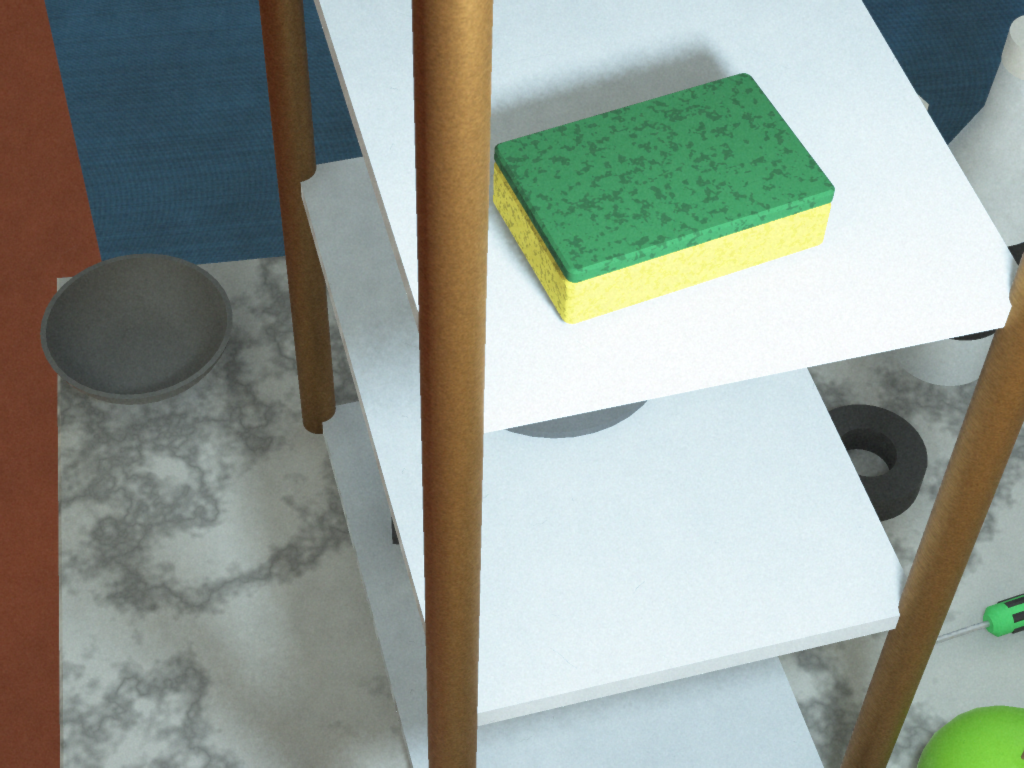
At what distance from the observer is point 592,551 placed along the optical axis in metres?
0.738

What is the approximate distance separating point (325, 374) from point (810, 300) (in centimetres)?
44.1

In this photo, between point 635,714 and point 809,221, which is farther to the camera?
point 635,714

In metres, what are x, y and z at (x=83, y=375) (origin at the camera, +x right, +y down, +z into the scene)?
(-0.235, -0.005, 1.022)

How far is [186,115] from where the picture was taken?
4.463 feet

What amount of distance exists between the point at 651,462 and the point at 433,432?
242 mm

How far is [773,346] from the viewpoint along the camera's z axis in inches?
22.31

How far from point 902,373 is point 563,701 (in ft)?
1.375

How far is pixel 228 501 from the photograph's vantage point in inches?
38.72

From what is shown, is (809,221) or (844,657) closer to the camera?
(809,221)

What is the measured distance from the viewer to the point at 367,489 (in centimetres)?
97.8

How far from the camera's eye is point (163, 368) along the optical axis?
3.389 ft

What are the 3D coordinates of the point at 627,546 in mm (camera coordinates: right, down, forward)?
(46, 65, 740)

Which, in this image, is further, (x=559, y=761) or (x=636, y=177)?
(x=559, y=761)

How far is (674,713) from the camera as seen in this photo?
2.955ft

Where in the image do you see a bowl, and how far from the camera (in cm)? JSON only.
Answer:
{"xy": [136, 328], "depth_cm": 105.0}

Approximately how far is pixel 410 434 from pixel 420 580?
0.071 metres

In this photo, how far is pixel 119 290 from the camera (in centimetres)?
105.4
